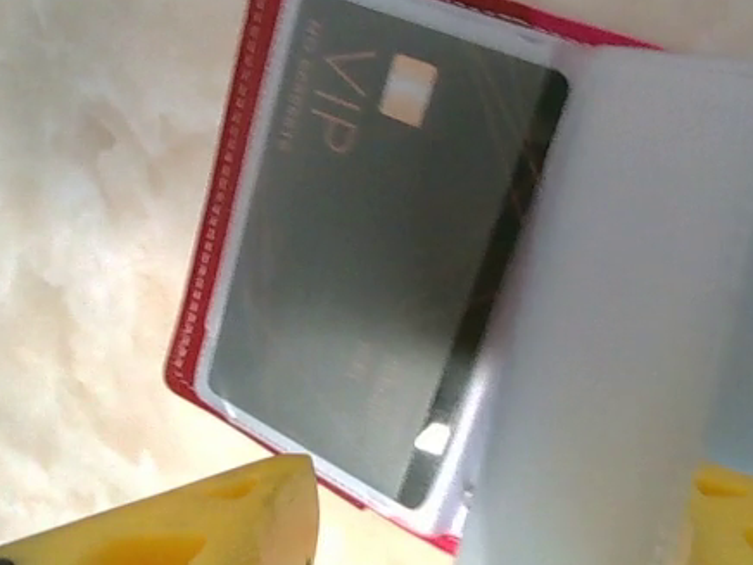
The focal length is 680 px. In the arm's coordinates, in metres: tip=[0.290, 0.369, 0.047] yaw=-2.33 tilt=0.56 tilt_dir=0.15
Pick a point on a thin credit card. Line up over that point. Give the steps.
Thin credit card: at (413, 132)
Where the gripper would land: (559, 399)
Gap right in the image ~ -0.023 m
Gap up in the image ~ 0.049 m
Image right, in the arm's axes = (cos(yaw), sin(yaw)) = (cos(-2.33), sin(-2.33)) = (-0.688, -0.725)
Image up, in the arm's axes = (-sin(yaw), cos(yaw)) = (0.725, -0.688)
Move = gap right * image right + gap up * image up = -0.023 * (-0.688, -0.725) + 0.049 * (0.725, -0.688) = (0.051, -0.017) m
Goal = tip + move = (0.290, 0.369) + (0.051, -0.017) = (0.341, 0.352) m
Length of the move = sqrt(0.051**2 + (-0.017)**2) = 0.054 m
Already lined up (within 0.02 m)? 0.054 >= 0.02, so no
